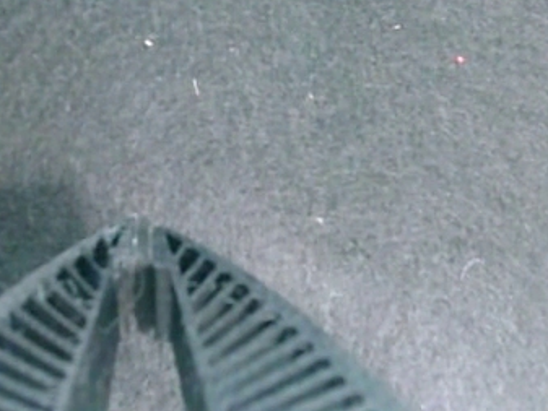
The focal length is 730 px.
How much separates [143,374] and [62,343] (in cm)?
4.7

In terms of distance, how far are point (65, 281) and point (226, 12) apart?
0.232 ft

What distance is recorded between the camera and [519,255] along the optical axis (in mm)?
170

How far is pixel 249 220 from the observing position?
0.496 ft

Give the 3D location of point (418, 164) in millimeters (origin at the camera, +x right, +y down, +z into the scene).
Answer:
(32, -9, 164)

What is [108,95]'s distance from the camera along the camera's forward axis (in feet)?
0.472

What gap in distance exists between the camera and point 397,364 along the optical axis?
0.521 feet

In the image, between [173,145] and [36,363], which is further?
[173,145]

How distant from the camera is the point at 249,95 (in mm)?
153

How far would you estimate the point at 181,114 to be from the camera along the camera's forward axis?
0.148 meters

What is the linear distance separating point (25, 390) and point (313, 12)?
103 mm

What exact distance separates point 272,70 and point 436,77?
0.127ft

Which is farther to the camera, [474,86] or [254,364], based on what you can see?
[474,86]

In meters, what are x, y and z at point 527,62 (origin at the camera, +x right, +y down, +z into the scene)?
(0.059, -0.034, 0.175)

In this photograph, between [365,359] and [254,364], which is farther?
[365,359]

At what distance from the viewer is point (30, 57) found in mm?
140

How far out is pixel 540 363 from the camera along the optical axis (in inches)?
6.67

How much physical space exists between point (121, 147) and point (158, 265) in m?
0.035

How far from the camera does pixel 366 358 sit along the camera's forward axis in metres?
0.157

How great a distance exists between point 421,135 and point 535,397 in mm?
61

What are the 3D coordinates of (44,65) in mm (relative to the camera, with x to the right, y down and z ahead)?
(-45, -28, 140)
